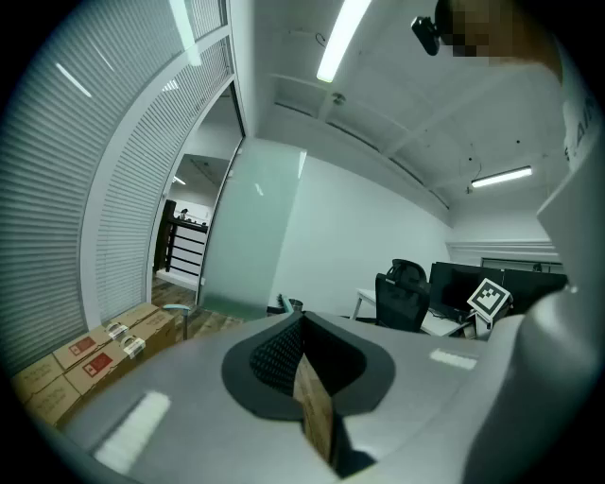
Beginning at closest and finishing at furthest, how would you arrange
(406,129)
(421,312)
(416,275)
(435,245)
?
(421,312)
(416,275)
(406,129)
(435,245)

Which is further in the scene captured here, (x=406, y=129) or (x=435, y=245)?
(x=435, y=245)

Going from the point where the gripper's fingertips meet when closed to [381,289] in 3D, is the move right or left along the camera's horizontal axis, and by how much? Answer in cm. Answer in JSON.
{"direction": "right", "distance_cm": 59.1}

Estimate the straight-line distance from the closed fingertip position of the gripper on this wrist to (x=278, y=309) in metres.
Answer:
2.13

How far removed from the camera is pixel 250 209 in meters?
1.65

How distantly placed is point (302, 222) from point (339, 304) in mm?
1435

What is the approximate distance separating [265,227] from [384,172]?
2686 millimetres

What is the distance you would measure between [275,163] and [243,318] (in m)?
2.03

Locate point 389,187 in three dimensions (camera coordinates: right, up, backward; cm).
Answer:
(181.2, 113.7, -258.7)

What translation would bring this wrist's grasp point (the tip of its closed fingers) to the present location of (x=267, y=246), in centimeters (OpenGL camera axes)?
(-43.3, 0.5, -155.4)

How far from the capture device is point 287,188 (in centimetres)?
171.8

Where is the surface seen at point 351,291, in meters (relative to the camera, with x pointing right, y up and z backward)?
(0.790, -0.808, -2.186)

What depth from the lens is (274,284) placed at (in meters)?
1.99

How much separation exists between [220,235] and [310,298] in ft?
5.01

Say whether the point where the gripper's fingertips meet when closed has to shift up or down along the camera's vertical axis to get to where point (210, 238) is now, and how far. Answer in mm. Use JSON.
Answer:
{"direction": "up", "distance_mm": 97}

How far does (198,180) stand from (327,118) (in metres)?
2.80

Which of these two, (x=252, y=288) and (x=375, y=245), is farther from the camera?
(x=375, y=245)

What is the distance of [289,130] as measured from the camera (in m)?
2.25

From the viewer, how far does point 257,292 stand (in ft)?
5.32

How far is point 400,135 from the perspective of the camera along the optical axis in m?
2.01

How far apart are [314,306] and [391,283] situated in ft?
4.96

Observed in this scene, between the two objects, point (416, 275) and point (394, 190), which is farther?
point (394, 190)

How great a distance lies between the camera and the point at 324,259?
2.12 m

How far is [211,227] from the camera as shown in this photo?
62.14 inches

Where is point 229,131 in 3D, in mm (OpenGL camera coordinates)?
(-1306, 1967, -1992)

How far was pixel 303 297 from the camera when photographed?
2.06 meters

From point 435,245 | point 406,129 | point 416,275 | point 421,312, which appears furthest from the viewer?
point 435,245
